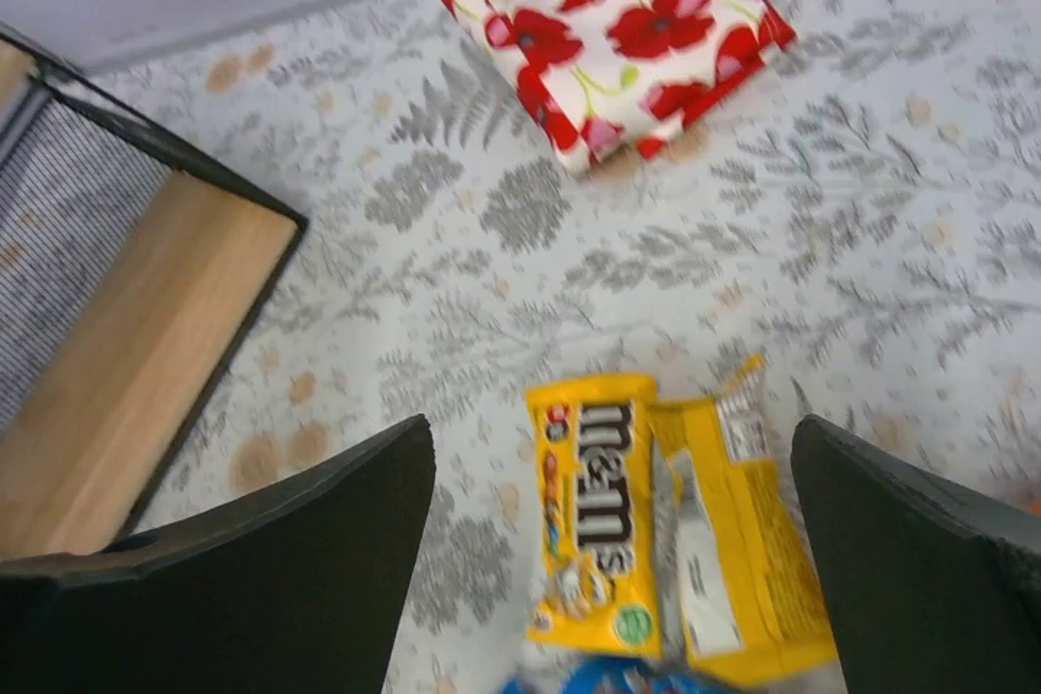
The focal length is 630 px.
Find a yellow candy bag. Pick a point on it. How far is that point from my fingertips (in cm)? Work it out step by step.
Where the fingertips would meet: pixel (611, 431), depth ≈ 14.9 cm
Yellow candy bag: pixel (597, 610), depth ≈ 26.4 cm
Ahead = object depth - fingertip depth = 26.4 - 14.9 = 11.5 cm
Right of the fingertips ≈ -0.6 cm
Down from the fingertips ≈ 9.0 cm
Total distance = sqrt(ahead^2 + right^2 + down^2) = sqrt(11.5^2 + (-0.6)^2 + 9.0^2) = 14.6 cm
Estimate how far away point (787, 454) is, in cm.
27.8
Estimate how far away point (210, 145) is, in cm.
49.9
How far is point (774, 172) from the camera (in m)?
0.323
